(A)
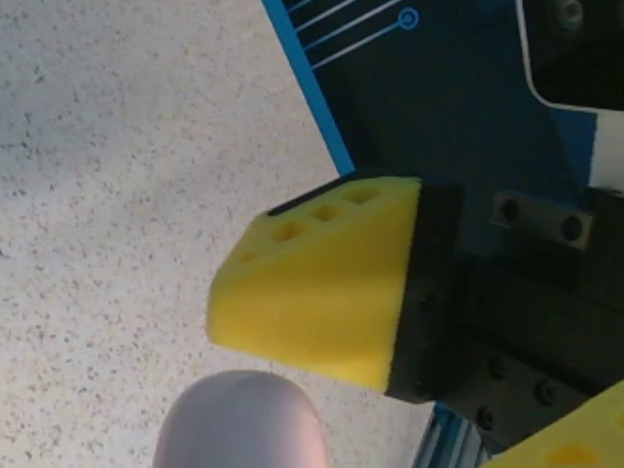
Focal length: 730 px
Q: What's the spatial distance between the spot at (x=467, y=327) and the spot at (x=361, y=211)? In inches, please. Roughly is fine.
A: 2 inches
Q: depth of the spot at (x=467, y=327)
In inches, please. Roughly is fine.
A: 8 inches
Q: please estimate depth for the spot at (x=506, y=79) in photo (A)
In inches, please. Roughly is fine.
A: 26 inches
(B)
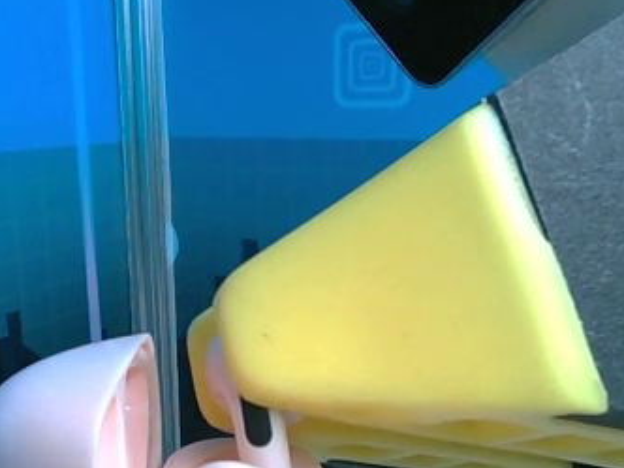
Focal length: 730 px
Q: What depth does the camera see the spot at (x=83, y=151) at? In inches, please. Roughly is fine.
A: 29 inches
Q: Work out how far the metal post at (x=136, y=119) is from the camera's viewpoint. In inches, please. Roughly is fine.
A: 31 inches
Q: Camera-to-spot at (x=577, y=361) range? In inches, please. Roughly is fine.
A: 3 inches
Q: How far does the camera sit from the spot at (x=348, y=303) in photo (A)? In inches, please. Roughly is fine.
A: 7 inches
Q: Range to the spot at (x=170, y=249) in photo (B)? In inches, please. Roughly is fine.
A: 32 inches
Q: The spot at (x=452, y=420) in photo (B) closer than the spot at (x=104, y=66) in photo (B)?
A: Yes
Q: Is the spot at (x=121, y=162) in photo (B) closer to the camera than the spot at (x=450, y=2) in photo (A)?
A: No
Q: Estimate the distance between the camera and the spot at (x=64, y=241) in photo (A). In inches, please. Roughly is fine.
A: 13 inches
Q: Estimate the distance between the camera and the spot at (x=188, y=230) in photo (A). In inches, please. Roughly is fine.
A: 17 inches
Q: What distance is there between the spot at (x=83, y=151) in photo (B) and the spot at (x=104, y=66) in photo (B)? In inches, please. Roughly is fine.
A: 4 inches
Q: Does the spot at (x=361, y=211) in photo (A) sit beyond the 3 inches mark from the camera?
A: Yes
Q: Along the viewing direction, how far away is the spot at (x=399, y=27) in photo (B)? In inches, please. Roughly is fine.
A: 6 inches
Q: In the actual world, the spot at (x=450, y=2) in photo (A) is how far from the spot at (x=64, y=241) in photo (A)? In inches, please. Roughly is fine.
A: 17 inches
